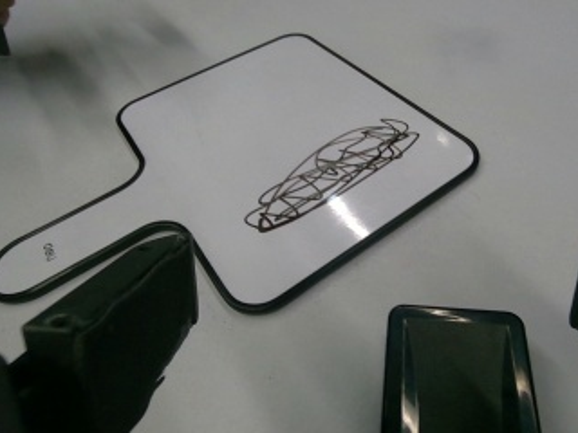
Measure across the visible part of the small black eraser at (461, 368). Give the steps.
Physical size: about 4.9 cm
Edge pixels: (385, 368), (530, 368)
Size in the image = 530 - 385 = 145 px
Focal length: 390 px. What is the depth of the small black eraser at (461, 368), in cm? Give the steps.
Depth = focal length * physical size / size in the image = 390 * 4.9 / 145 = 13.2 cm
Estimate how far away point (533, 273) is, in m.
0.18
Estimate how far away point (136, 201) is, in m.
0.23
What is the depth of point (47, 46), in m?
0.36
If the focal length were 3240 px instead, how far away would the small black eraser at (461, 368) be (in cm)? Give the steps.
Depth = focal length * physical size / size in the image = 3240 * 4.9 / 145 = 109.5 cm
